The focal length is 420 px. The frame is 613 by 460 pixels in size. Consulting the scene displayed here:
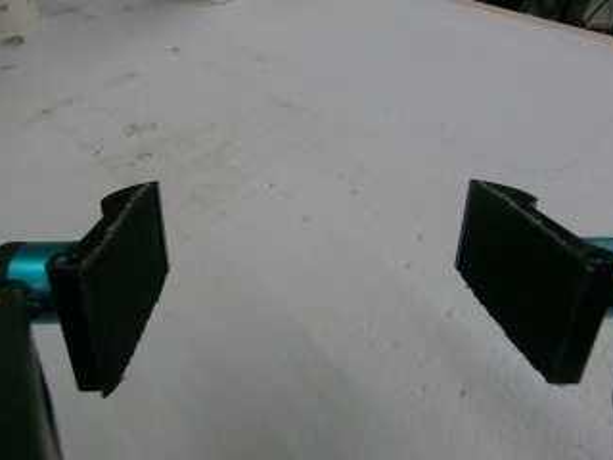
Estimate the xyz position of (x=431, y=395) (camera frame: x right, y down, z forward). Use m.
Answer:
(0.045, 0.060, 0.153)

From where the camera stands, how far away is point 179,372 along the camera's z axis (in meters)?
0.156

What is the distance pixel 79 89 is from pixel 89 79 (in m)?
0.015

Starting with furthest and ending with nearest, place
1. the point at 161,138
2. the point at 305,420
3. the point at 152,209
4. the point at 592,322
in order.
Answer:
the point at 161,138
the point at 305,420
the point at 152,209
the point at 592,322

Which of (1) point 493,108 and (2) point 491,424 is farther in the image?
(1) point 493,108

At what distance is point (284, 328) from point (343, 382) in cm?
3.1

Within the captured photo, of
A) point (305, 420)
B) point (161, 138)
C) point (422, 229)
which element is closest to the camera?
point (305, 420)

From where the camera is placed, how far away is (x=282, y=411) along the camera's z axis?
148 mm

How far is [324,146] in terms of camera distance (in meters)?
0.252

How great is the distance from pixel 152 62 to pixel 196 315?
24.4 centimetres

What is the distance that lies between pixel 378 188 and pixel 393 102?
9.0cm

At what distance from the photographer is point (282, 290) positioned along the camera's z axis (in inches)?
7.18

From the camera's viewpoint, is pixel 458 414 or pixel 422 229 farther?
pixel 422 229

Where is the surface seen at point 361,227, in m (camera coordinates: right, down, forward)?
(0.026, -0.001, 0.208)

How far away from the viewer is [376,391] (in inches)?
6.04

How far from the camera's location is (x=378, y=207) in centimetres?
21.7

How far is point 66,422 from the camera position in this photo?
143mm

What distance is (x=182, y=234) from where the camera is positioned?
20.3 cm

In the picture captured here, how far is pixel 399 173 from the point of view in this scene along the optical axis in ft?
0.773

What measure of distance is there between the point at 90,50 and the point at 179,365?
308 millimetres

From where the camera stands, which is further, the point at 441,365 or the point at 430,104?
the point at 430,104

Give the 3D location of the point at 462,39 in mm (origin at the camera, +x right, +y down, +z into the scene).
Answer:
(129, -158, 352)

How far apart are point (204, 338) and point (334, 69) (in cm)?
23.2
